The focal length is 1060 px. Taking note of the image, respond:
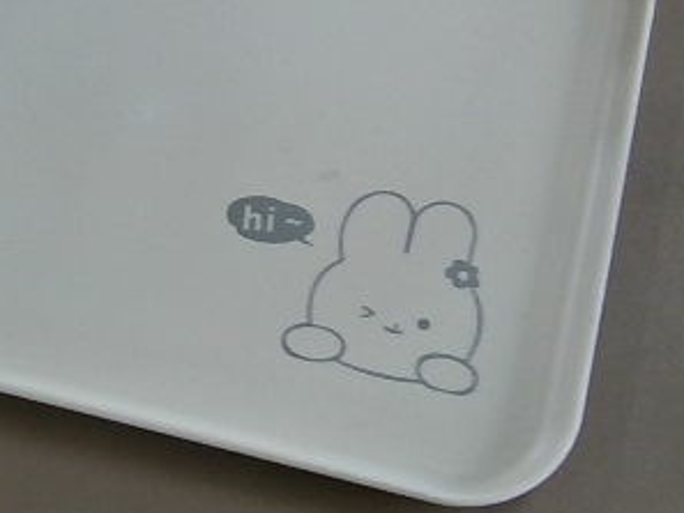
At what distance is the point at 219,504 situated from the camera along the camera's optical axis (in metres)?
0.307

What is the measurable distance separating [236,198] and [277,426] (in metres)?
0.078

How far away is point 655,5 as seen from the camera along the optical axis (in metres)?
0.373

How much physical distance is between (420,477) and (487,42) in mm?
154

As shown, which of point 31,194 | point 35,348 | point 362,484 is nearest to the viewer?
point 362,484

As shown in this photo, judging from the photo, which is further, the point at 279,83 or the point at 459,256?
the point at 279,83

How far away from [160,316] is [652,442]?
152 mm

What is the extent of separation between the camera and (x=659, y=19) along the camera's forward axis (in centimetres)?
38.6

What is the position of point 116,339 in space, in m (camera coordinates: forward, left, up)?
(0.326, 0.070, -0.026)

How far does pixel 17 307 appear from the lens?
0.329 meters

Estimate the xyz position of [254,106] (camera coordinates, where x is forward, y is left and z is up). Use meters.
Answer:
(0.363, 0.030, 0.050)

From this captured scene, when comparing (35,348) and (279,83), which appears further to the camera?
(279,83)

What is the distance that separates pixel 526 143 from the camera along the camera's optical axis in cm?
36.1

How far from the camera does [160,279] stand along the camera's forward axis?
335 mm

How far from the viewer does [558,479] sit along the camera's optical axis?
0.316 m

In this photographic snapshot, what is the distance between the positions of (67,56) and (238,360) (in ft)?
0.419

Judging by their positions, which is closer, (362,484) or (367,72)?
(362,484)

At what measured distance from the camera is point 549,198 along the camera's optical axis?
1.158 feet

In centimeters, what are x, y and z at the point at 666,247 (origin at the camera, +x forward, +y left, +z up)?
(34.9, -10.0, 0.2)

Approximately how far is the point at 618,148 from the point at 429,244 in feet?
0.214

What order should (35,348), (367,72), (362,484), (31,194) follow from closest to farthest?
(362,484) → (35,348) → (31,194) → (367,72)

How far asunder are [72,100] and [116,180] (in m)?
0.036

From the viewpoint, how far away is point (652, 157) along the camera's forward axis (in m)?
0.363
